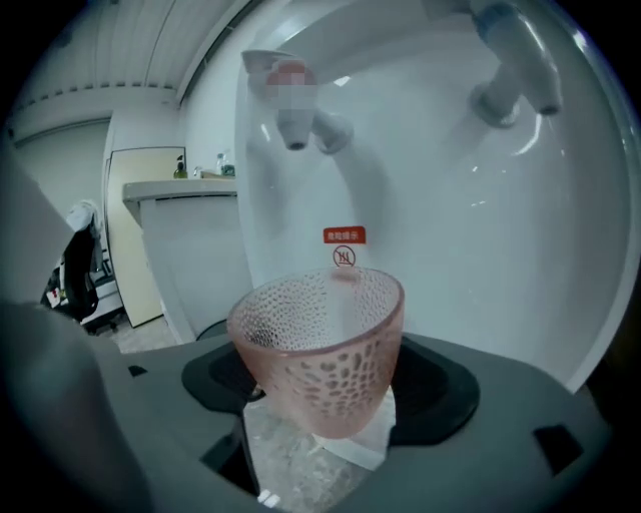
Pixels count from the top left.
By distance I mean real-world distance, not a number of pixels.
As the crow flies, pixel (x=203, y=266) to pixel (x=209, y=261) is 3 centimetres.
The estimated depth of pixel (x=194, y=332) from the camera is 44 centimetres.
Measured from the camera, pixel (x=184, y=296) is 41 centimetres away.
